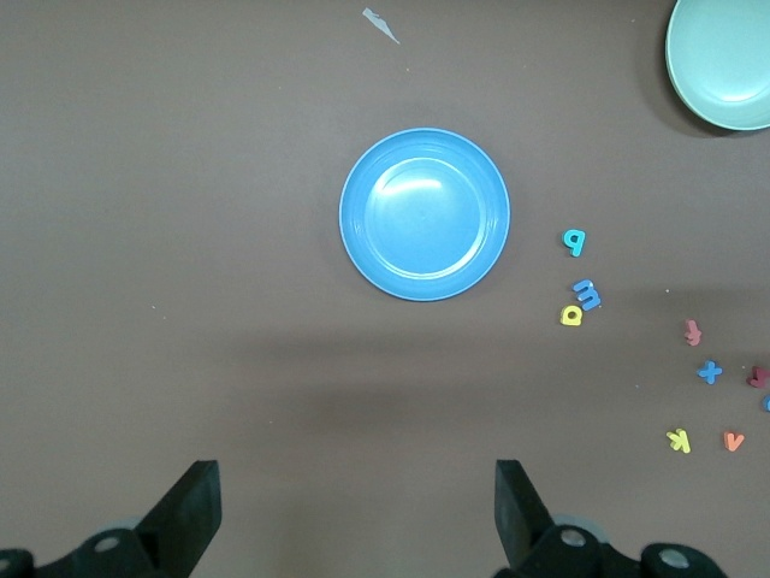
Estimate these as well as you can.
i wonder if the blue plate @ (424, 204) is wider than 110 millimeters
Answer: yes
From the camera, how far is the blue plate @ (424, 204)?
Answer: Roughly 552 millimeters from the viewpoint.
